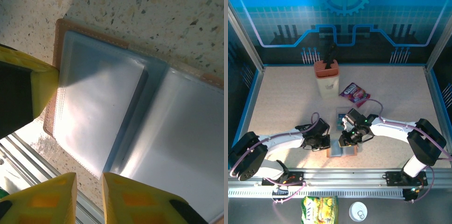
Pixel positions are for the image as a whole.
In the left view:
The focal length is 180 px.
Prompt: Along the viewing direction, how far away is the card holder located at column 59, row 37? Round it.
Response: 14cm

Prompt: Operator check: the card holder located at column 59, row 37 left or right of TCP?
Response: left

